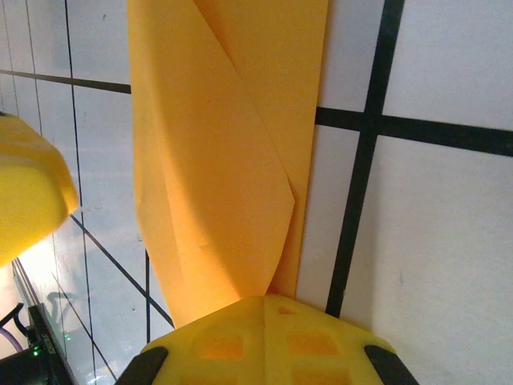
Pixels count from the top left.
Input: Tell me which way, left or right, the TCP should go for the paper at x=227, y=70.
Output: Hmm, left.
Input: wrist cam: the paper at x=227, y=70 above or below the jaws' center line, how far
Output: A correction of 6.4 cm up.
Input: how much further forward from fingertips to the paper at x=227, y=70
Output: 2.9 cm ahead.
